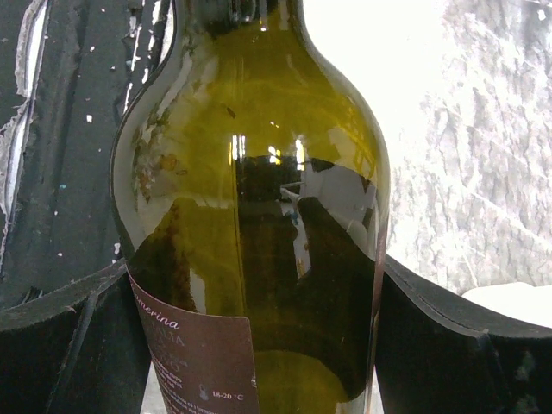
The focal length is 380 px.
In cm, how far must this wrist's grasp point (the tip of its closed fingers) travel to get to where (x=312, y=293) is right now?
6.7

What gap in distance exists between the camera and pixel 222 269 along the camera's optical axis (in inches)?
3.08

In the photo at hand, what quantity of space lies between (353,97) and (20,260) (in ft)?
0.698

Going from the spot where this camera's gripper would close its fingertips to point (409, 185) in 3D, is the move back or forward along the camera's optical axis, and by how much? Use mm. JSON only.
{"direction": "forward", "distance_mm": 101}

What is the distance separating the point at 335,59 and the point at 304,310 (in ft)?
0.660

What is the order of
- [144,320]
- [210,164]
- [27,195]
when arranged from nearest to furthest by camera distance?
1. [210,164]
2. [144,320]
3. [27,195]

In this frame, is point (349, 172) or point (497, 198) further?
point (497, 198)

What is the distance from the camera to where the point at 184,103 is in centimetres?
7.9

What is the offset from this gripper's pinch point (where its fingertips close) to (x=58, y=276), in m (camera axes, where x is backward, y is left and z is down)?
(-0.068, 0.122, 0.022)

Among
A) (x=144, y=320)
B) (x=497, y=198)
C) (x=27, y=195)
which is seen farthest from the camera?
(x=497, y=198)

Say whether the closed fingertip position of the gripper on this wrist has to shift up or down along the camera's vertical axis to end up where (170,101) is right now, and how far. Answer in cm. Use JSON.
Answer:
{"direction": "up", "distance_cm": 4.1}

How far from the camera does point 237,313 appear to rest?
0.081 meters

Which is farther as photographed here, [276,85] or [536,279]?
[536,279]

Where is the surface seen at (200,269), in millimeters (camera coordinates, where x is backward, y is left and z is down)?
(-79, 16, 13)

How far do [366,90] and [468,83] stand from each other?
0.247 feet

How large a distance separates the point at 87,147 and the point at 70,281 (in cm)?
7.9

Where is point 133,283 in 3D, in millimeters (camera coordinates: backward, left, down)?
(-95, 36, 19)

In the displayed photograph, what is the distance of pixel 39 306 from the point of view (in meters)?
0.084

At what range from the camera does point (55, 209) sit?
0.712 ft

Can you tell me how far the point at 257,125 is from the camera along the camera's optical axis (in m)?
0.076

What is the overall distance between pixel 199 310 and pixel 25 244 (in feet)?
0.600

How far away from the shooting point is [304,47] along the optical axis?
8.4 cm

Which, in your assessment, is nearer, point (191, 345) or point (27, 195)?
point (191, 345)

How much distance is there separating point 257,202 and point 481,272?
23.9cm

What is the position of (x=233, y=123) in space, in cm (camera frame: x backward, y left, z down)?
(-7.6, 0.9, -1.7)

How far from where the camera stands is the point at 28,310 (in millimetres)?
81

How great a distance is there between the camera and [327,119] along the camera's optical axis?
0.267 ft
